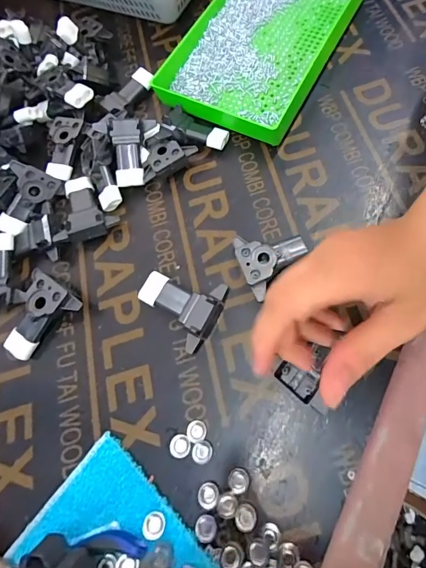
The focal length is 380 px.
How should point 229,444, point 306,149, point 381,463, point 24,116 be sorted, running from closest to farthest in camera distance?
point 381,463
point 229,444
point 306,149
point 24,116

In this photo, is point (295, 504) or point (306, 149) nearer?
point (295, 504)

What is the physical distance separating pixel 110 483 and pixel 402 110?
401mm

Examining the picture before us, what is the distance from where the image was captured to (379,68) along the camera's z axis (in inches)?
13.84

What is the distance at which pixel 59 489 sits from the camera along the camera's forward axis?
0.340m

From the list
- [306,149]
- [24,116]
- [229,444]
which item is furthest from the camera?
[24,116]

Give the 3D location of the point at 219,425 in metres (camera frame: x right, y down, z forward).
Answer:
(0.009, 0.098, 0.321)

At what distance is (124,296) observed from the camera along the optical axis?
36.3cm

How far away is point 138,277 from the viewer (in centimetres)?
36.5

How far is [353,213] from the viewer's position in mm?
327

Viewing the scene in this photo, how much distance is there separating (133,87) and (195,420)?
330 millimetres

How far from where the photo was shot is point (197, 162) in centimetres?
37.7

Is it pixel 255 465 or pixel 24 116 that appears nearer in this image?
pixel 255 465

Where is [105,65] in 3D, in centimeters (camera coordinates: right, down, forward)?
(-12.0, -24.8, 40.6)

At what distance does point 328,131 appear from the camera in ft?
1.145

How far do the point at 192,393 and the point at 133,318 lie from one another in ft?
0.261

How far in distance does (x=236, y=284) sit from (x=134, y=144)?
168mm

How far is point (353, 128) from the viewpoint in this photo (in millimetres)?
343

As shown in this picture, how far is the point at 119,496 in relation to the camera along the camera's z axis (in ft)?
1.072

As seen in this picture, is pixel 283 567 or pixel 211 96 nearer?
pixel 283 567

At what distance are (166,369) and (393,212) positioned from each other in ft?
0.766

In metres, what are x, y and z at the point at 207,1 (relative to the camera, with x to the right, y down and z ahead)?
(-0.009, -0.354, 0.418)

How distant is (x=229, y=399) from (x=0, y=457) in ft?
0.596
